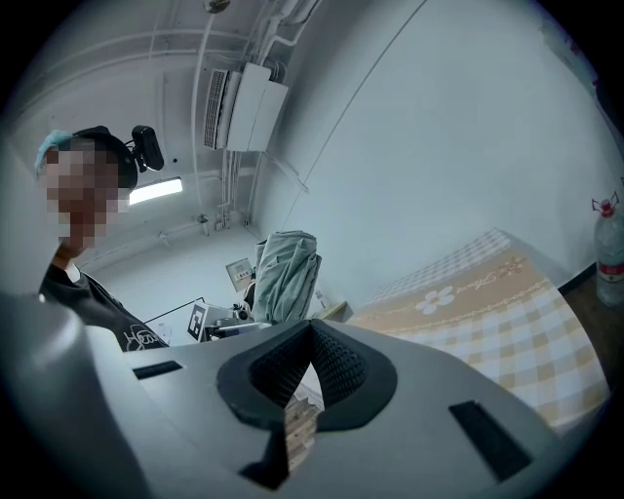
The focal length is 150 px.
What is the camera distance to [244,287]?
2011mm

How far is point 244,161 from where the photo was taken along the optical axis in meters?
1.66

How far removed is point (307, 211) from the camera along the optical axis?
1.48m

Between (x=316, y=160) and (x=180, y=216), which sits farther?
(x=180, y=216)

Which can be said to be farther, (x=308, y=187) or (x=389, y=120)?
(x=308, y=187)

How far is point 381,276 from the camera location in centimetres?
113.4

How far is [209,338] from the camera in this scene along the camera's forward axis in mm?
175

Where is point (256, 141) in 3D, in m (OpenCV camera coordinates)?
(-0.546, -1.056, 1.253)

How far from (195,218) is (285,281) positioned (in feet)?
7.92

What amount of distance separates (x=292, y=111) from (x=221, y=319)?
1.72m

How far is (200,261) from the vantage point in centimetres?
187.3

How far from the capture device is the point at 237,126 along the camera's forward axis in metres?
1.01

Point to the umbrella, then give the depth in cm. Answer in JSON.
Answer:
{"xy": [288, 274], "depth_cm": 16.6}

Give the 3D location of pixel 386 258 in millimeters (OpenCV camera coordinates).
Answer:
(580, 95, 1059)

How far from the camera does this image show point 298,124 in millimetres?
1160

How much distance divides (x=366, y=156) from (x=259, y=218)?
5.899ft

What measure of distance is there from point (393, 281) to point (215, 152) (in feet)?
7.39
